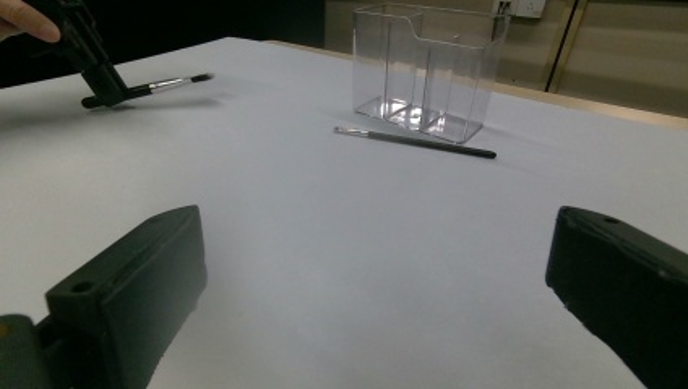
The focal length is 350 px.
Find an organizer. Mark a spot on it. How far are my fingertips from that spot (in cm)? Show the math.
Where the fingertips would meet: pixel (371, 214), depth ≈ 11.2 cm
Organizer: pixel (425, 47), depth ≈ 29.3 cm
Forward = object depth - fingertip depth = 29.3 - 11.2 = 18.1 cm
Right of the fingertips ≈ 6.0 cm
Down from the fingertips ≈ -12.8 cm
Straight-line distance = √(forward² + right² + down²) = √(18.1² + 6.0² + (-12.8)²) = 23.0 cm
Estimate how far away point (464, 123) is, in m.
0.308
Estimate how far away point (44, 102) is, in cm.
41.3
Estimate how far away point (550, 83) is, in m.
1.355
